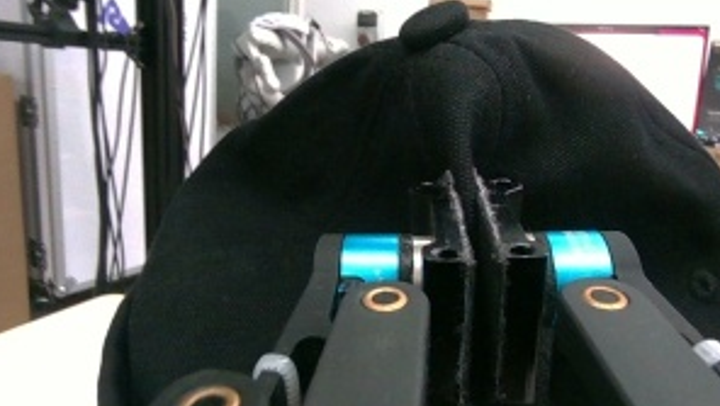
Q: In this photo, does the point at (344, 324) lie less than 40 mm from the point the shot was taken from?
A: No.
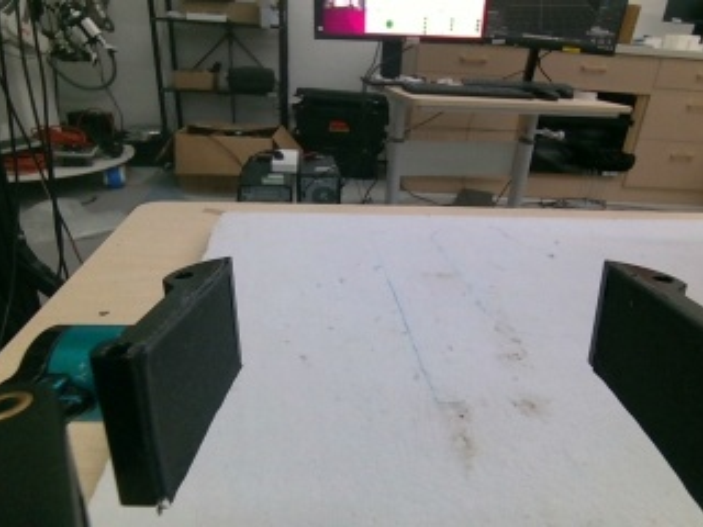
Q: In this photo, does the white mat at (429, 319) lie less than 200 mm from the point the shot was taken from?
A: No.
